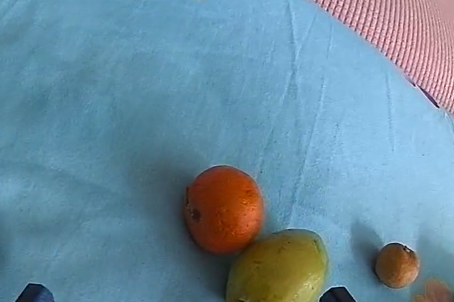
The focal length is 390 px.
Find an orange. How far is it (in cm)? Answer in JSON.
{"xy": [223, 203], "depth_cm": 14.6}
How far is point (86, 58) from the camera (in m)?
0.18
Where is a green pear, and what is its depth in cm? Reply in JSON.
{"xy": [279, 277], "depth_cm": 13.8}
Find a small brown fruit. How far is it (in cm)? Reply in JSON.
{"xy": [398, 265], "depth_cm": 17.7}
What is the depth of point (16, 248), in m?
0.13
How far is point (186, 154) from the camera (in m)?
0.18
